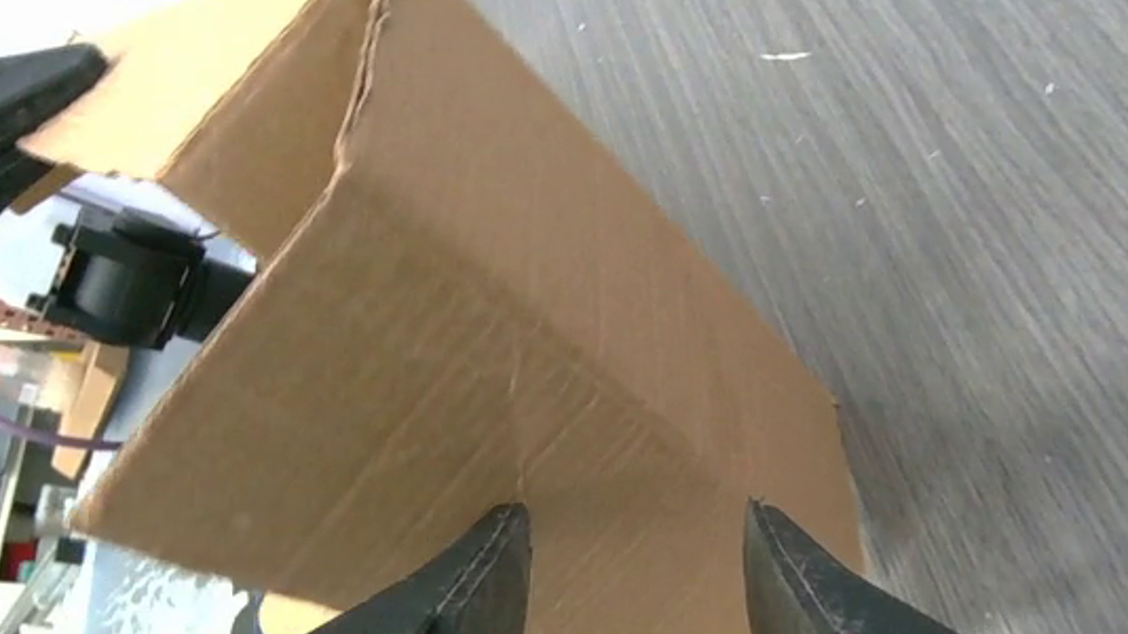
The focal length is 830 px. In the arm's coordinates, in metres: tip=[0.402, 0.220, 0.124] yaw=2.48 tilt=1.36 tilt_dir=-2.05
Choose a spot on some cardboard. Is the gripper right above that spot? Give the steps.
Cardboard: at (476, 324)
Going straight down, the gripper lands at: (669, 530)
Offset right in the picture ≈ 0.009 m, after correcting for the viewing angle (in raw pixels, the point is left of the landing spot)
Offset up in the picture ≈ 0.017 m
Picture right, in the arm's axes = (cos(yaw), sin(yaw)) = (cos(2.48), sin(2.48)) = (-0.789, 0.614)
Picture up, in the arm's axes = (-sin(yaw), cos(yaw)) = (-0.614, -0.789)
Move = offset right * picture right + offset up * picture up = 0.009 * (-0.789, 0.614) + 0.017 * (-0.614, -0.789) = (-0.018, -0.008) m
Target = tip + move = (0.402, 0.220) + (-0.018, -0.008) = (0.384, 0.212) m
Distance to move = sqrt((-0.018)^2 + (-0.008)^2) = 0.01970 m
Lined up (within 0.02 m)? 0.01970 < 0.02, so yes
